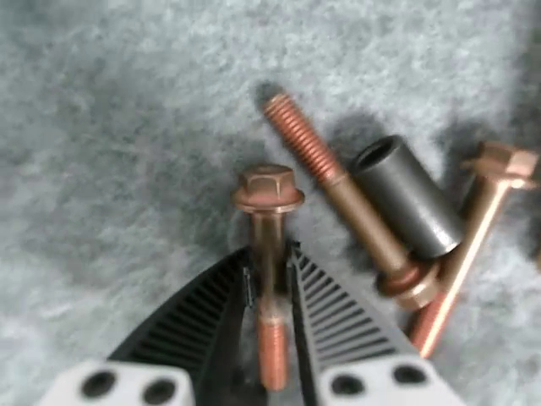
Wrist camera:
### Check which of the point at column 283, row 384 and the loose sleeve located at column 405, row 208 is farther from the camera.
The point at column 283, row 384.

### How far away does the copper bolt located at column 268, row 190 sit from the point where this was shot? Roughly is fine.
11 centimetres.

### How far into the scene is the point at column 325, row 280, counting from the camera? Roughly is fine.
11 centimetres.

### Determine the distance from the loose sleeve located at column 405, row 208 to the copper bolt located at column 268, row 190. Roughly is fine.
4 centimetres.

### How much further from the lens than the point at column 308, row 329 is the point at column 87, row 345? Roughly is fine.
4 centimetres.

